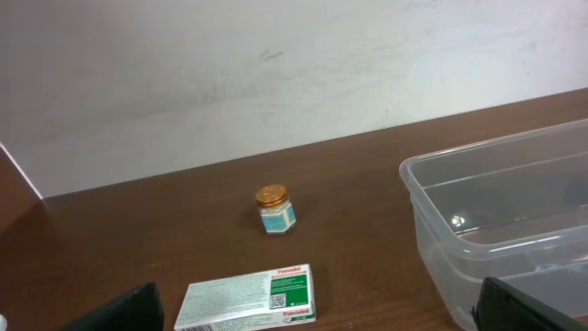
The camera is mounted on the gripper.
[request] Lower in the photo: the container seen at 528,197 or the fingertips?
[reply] the fingertips
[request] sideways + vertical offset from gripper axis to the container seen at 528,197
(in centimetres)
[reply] right: 20.4cm; down: 8.3cm
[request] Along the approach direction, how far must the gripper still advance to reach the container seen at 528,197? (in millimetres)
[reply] about 212mm
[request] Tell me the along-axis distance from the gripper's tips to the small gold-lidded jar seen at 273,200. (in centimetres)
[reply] about 26.7cm
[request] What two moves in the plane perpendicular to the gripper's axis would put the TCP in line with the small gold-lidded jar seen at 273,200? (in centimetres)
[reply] left: 5.8cm; down: 11.8cm
